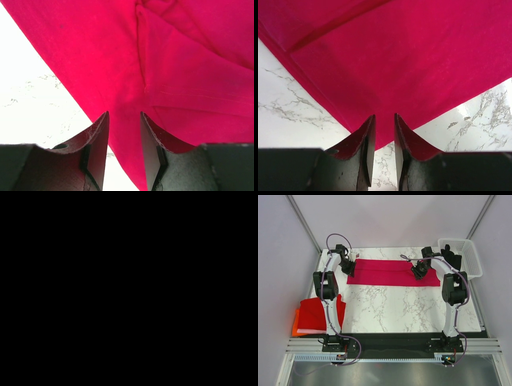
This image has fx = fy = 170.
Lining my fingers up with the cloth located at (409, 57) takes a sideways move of 23 mm right.
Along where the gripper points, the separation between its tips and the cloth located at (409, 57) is 45 mm.
